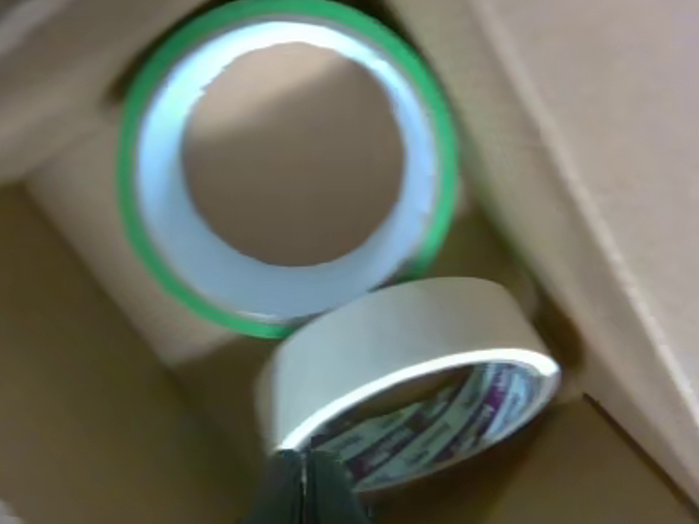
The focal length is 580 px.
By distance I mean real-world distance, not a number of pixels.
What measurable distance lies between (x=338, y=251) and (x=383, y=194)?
26mm

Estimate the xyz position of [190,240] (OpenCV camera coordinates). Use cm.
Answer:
(-5.2, -0.7, 18.5)

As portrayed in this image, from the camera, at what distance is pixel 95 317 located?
193 mm

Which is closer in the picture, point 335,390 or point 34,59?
point 34,59

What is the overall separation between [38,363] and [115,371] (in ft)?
0.116

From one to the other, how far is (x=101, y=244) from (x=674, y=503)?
0.660ft

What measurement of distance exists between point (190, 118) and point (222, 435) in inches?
4.83

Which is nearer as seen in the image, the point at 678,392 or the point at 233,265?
the point at 678,392

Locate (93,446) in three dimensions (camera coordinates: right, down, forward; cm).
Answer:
(-7.2, 5.2, 15.8)

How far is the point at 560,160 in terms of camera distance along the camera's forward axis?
4.46 inches

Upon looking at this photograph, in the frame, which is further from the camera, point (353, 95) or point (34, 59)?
point (353, 95)

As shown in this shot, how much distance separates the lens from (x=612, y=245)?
0.387 ft

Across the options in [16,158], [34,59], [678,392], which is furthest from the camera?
[16,158]

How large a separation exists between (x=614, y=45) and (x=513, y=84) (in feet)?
0.066

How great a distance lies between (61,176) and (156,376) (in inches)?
3.14

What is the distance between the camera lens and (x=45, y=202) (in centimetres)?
20.1

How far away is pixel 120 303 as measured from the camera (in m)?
0.212

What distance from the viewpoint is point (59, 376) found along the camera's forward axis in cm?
16.0

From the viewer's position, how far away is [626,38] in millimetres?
113

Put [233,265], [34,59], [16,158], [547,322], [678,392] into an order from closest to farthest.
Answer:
[34,59] < [678,392] < [16,158] < [233,265] < [547,322]

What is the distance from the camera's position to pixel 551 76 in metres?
0.110

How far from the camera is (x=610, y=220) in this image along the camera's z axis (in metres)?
0.117

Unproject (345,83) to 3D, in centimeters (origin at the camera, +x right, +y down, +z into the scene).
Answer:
(-0.1, -6.0, 19.5)
